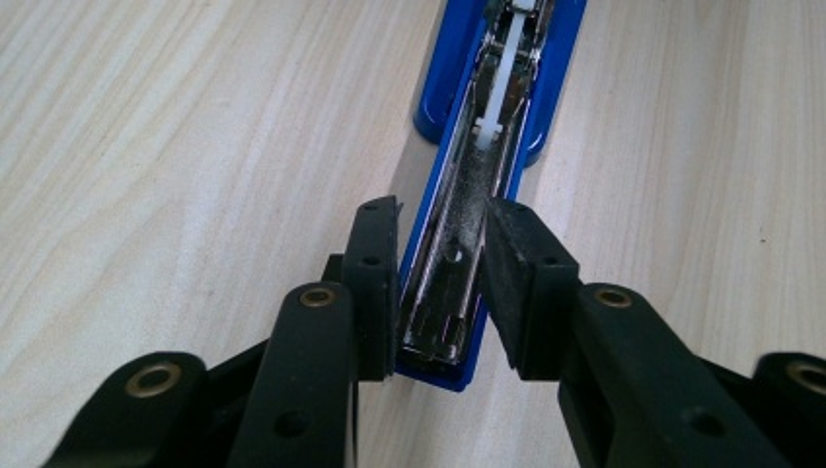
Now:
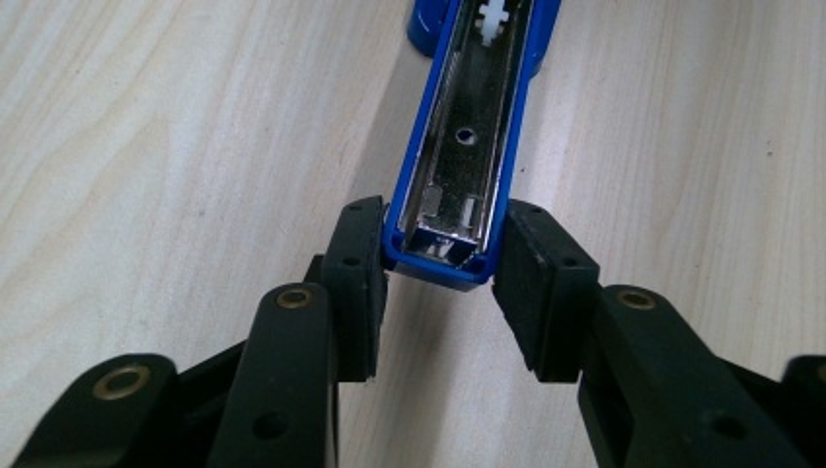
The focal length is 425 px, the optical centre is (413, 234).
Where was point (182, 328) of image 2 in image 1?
hidden
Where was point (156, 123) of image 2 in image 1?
[173, 204]
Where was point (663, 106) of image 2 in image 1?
[658, 192]
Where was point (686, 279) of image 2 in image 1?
hidden
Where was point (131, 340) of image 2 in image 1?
hidden
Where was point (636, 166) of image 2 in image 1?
[633, 251]
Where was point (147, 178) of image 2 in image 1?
[160, 257]
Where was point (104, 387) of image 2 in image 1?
on the gripper
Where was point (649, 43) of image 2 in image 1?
[643, 132]
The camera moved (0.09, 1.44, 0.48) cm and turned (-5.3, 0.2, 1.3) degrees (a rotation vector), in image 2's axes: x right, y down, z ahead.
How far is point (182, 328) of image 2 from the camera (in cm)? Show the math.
Match in image 1: hidden, so can't triangulate
Depth ≈ 12.5 cm
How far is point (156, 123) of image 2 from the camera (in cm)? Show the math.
Match in image 1: (173, 204)
Lens distortion: small
Corrected for the turn = (173, 204) rotated by (5.3, -0.2, -1.3) degrees = (167, 170)
Parallax in y = 170 − 123 = 47 px
Pixels from centre = 170 − 234 = -64 px
Depth = (focal length × move down − pixels from centre × move ahead) ÷ parallax = (425 × 1.44 − (-64) × 0.48) ÷ 47 = (612 − (-30.72)) ÷ 47 = 642.72 ÷ 47 = 13.7 cm
